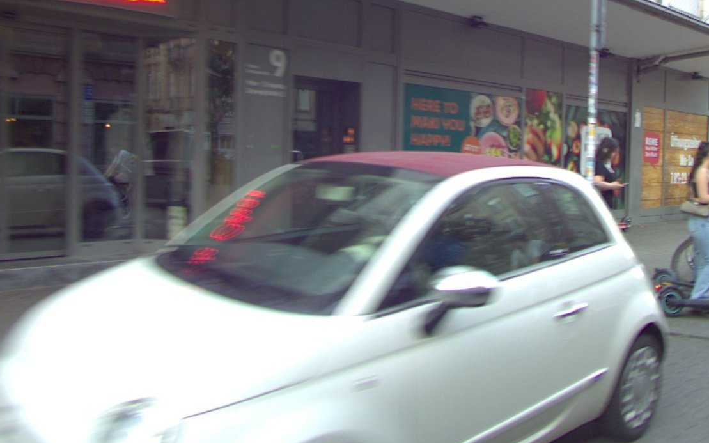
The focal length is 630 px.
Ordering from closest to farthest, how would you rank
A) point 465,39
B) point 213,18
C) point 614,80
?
point 213,18 → point 465,39 → point 614,80

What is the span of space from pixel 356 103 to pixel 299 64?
1.13 m

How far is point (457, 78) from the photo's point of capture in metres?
9.53

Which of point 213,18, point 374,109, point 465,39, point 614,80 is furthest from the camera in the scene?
point 614,80

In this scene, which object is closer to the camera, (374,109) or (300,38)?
(300,38)

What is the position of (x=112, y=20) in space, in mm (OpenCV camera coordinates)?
(-2560, -2052, 6624)

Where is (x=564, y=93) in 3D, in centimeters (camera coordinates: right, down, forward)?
(380, -223, 1130)

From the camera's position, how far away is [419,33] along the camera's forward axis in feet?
29.4

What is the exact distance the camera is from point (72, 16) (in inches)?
252

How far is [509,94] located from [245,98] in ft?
16.1

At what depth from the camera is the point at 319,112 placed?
373 inches

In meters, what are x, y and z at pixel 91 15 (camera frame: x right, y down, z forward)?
(-2.68, -2.03, 6.40)

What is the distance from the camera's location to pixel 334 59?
8047 millimetres

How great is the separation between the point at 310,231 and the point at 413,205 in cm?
129

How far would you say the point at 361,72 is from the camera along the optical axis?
27.3 ft

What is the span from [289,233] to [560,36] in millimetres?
9153

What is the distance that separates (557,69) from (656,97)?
12.5 feet

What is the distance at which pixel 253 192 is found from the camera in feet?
10.8

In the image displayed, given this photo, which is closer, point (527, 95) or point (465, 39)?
point (465, 39)

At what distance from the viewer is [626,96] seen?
1267 cm

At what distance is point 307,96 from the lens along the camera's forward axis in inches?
383

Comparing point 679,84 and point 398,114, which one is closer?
point 398,114

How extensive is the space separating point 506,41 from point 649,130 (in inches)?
202
